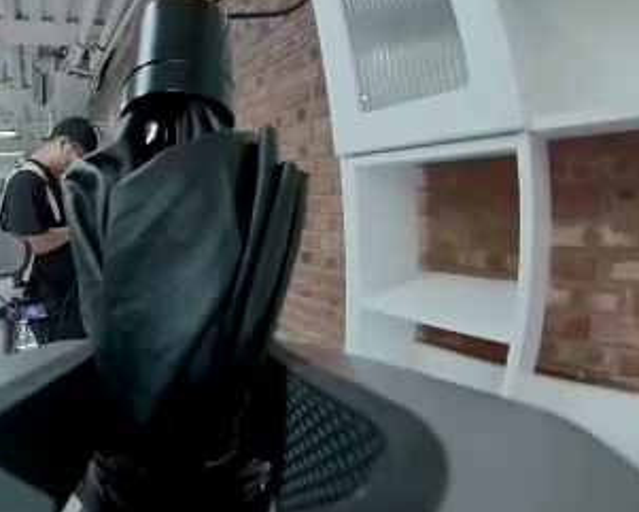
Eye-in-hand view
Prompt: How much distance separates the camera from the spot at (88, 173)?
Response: Its depth is about 7.4 cm.

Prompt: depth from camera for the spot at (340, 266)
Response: Roughly 101.2 cm from the viewpoint.

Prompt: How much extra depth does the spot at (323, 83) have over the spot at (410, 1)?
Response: That's about 49.8 cm.

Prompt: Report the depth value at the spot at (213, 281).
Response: Somewhere near 7.2 cm.

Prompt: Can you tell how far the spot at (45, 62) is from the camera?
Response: Somewhere near 199.4 cm.

